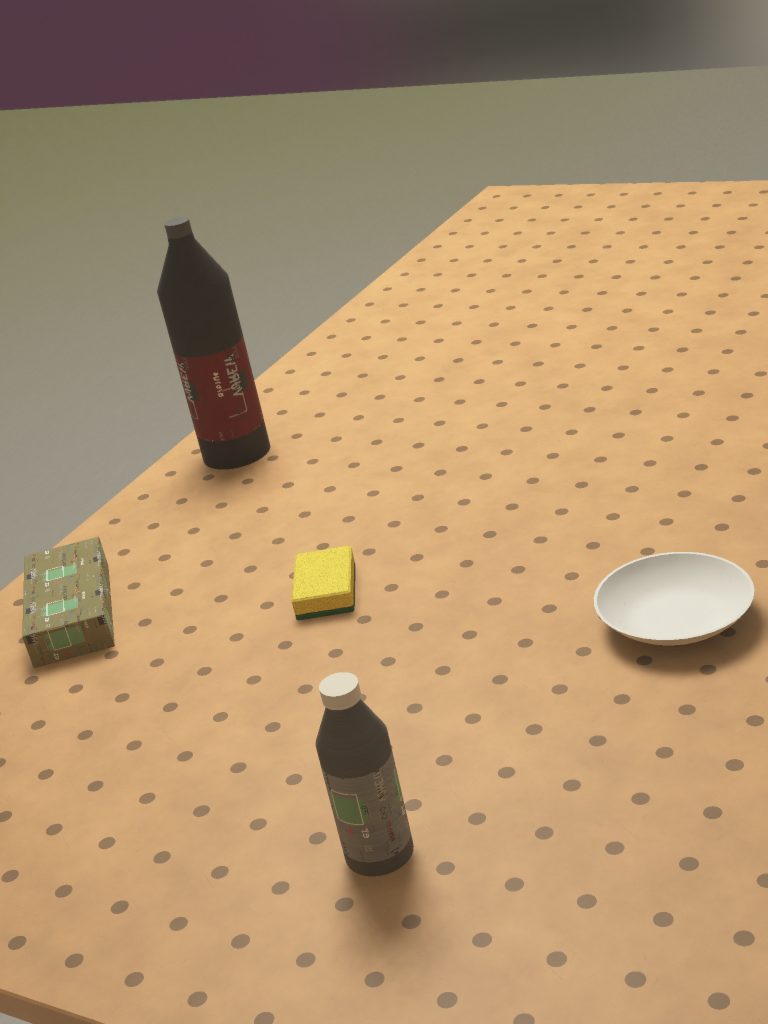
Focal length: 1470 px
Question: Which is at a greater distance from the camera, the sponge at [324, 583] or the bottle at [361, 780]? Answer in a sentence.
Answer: It would be the sponge.

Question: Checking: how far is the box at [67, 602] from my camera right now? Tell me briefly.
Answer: 5.1 ft from the camera.

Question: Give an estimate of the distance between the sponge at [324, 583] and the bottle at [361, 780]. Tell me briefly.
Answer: Around 1.4 ft, point to point.

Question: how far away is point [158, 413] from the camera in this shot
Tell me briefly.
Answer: About 12.1 ft.

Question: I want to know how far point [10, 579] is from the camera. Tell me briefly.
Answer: Approximately 10.1 ft.

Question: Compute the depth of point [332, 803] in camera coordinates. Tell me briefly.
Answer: Close to 3.8 ft.

